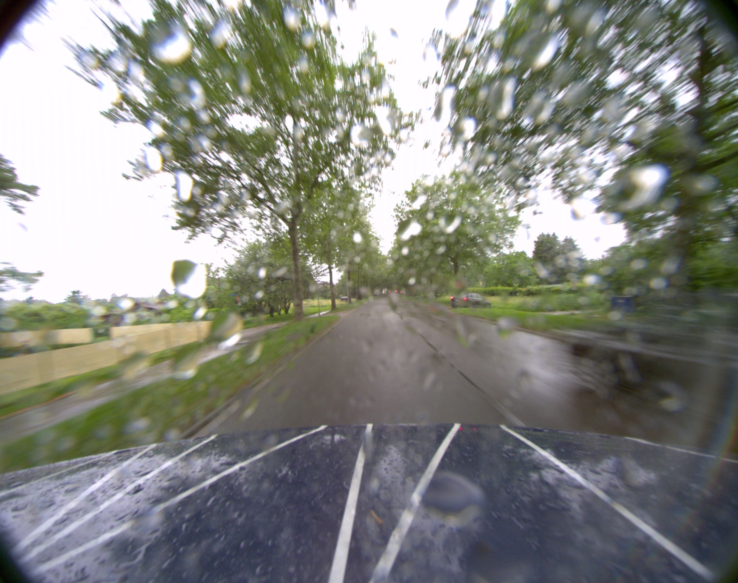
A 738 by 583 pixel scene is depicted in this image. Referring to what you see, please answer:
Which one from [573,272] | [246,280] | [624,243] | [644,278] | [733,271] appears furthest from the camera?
[573,272]

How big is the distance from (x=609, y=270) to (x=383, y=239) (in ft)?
93.7

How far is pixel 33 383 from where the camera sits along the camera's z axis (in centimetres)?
817

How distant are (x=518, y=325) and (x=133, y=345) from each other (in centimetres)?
1659

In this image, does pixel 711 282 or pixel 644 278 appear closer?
pixel 711 282

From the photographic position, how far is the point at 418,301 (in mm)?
36803

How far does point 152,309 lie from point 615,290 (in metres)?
48.1

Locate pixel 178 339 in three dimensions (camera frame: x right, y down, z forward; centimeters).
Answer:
(-1053, 249, 1424)

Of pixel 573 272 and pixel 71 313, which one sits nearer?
pixel 71 313

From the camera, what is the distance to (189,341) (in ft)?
49.3

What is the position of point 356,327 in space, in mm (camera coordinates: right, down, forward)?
(-668, 1630, 12710)

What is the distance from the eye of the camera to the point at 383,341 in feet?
29.3

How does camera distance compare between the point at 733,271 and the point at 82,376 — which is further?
the point at 733,271

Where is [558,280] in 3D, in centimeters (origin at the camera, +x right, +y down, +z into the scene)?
(4639, -331, 6388)

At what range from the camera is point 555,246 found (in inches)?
2770

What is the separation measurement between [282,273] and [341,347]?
25.9m

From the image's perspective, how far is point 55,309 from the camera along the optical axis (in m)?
30.6

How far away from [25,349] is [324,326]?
21718 millimetres

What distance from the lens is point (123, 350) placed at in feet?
36.4

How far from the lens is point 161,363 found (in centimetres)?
1225

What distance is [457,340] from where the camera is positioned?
8717 mm

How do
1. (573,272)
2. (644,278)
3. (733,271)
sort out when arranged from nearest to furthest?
1. (733,271)
2. (644,278)
3. (573,272)

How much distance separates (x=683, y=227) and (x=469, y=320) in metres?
8.45
